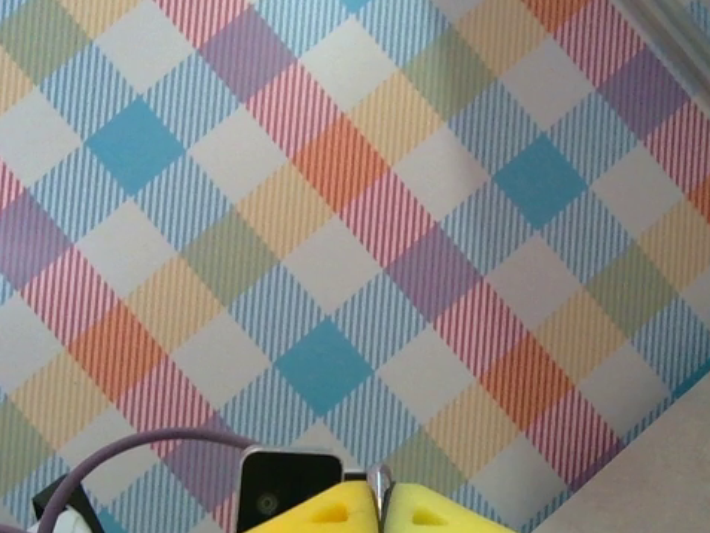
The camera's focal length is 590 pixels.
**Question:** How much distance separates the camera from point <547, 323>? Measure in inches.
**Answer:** 27.8

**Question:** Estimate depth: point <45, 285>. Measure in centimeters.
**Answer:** 69.8

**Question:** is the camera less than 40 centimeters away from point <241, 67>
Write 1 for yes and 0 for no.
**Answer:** 0

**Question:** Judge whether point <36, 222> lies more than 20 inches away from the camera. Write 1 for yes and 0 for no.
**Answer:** 1

